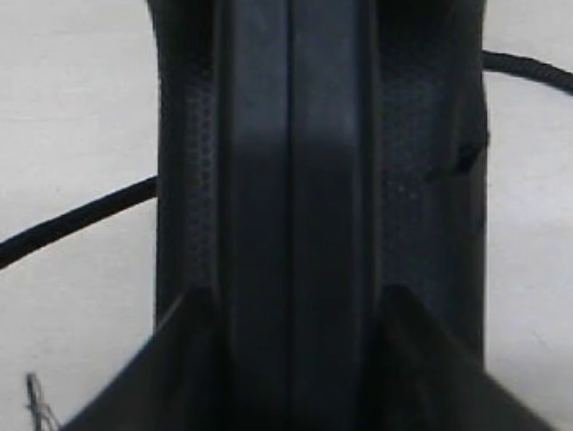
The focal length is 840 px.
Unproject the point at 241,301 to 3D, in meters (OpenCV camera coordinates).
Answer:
(-0.006, 0.010, 0.105)

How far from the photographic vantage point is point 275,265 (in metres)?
0.10

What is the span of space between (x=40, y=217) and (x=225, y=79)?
242 mm

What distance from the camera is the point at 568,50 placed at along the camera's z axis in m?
0.31

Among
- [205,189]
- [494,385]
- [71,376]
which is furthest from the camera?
[71,376]

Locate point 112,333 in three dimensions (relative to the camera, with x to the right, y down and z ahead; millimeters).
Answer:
(-67, 45, 326)

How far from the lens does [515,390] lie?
0.31 metres

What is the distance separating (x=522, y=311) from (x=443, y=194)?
0.619 ft

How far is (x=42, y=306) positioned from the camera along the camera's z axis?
329 mm

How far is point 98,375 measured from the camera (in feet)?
1.07

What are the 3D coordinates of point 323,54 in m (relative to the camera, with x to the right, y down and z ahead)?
(0.005, -0.020, 0.105)

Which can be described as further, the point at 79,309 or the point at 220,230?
the point at 79,309

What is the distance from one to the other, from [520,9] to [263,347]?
24.9 centimetres

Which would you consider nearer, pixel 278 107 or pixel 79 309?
pixel 278 107

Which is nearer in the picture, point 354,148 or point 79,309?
point 354,148

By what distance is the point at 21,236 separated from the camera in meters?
0.33

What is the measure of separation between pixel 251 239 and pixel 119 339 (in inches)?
9.19

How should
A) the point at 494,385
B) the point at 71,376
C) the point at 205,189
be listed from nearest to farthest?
the point at 494,385 < the point at 205,189 < the point at 71,376

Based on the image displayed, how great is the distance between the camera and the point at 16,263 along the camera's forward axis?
0.33 metres

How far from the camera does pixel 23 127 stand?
0.33m

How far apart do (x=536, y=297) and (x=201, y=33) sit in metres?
0.22

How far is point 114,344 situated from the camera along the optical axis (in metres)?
0.33
